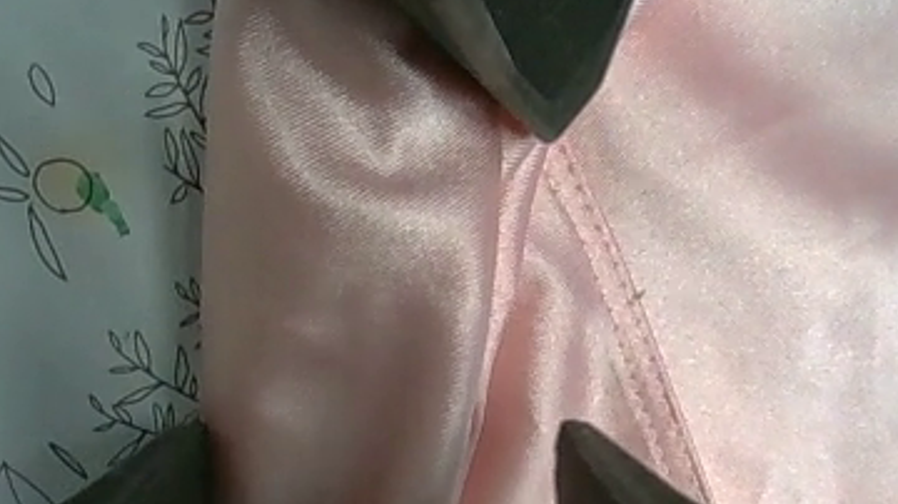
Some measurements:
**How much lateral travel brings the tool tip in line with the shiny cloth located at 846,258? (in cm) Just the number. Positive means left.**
-8.6

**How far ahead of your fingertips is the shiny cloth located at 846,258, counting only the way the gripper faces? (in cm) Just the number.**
4.4

